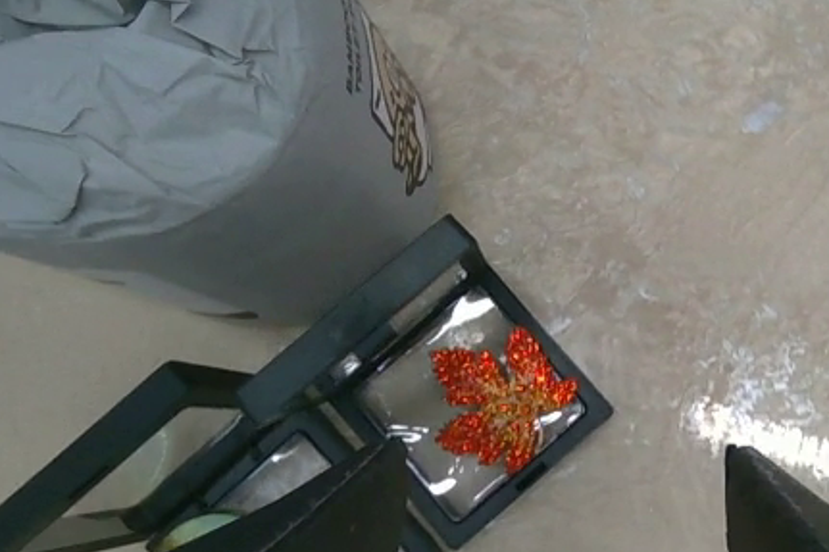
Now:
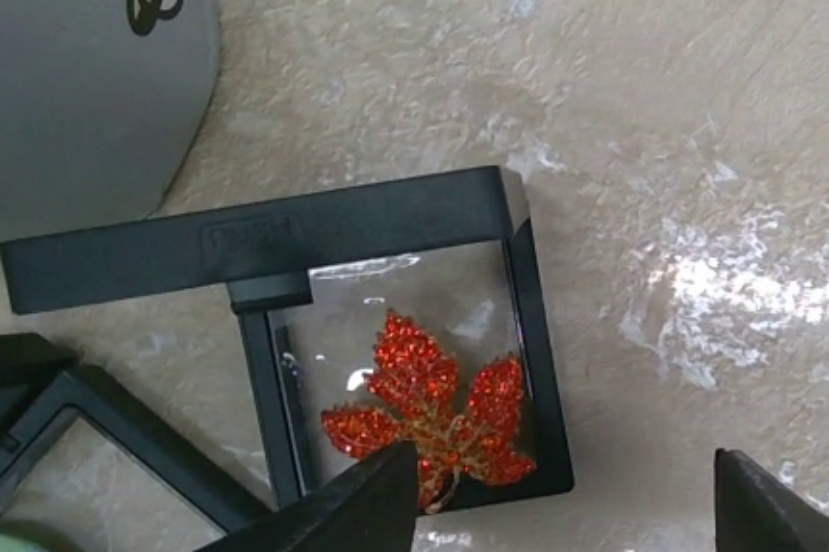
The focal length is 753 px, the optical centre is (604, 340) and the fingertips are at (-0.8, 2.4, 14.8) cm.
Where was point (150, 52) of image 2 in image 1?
[409, 206]
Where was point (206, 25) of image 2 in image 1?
[432, 189]
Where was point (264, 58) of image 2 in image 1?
[461, 212]
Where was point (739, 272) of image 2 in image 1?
[775, 382]
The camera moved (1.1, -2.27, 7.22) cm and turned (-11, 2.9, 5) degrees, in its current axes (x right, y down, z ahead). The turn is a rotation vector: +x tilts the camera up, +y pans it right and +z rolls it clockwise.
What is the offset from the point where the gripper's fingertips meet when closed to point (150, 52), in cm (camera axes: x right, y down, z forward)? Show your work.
Same point in image 1: (409, 206)
Lens distortion: small
Corrected for the turn = (409, 206) rotated by (11, -2.9, -5) degrees = (338, 67)
Parallax in x = 338 - 150 = 188 px
Pixels from centre = 338 - 604 = -266 px
Depth = (focal length * move right - pixels from centre * move ahead) / parallax = (753 * 1.1 - (-266) * 7.22) / 188 = (828.3 - (-1920.52)) / 188 = 2748.82 / 188 = 14.6 cm
Right of the camera ~ -8.9 cm
Down from the camera ~ -5.7 cm
Offset = (right, down, depth) - fingertips = (-8.9, -5.7, 14.6) - (-0.8, 2.4, 14.8) = (-8.1, -8.1, -0.2) cm
Is that point where the fingertips would close? no
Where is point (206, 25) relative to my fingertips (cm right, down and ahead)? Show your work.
Same point in image 1: (432, 189)
Lens distortion: small
Corrected for the turn = (432, 189) rotated by (11, -2.9, -5) degrees = (360, 46)
Parallax in x = 360 - 206 = 154 px
Pixels from centre = 360 - 604 = -244 px
Depth = (focal length * move right - pixels from centre * move ahead) / parallax = (753 * 1.1 - (-244) * 7.22) / 154 = (828.3 - (-1761.68)) / 154 = 2589.98 / 154 = 16.8 cm
Right of the camera = (x - centre x) * depth / focal length = (206 - 604) * 16.8 / 753 = -8.9 cm
Down from the camera = (y - centre y) * depth / focal length = (25 - 340) * 16.8 / 753 = -7.0 cm
Offset = (right, down, depth) - fingertips = (-8.9, -7.0, 16.8) - (-0.8, 2.4, 14.8) = (-8.1, -9.4, 2.0) cm
Is that point where the fingertips would close? no
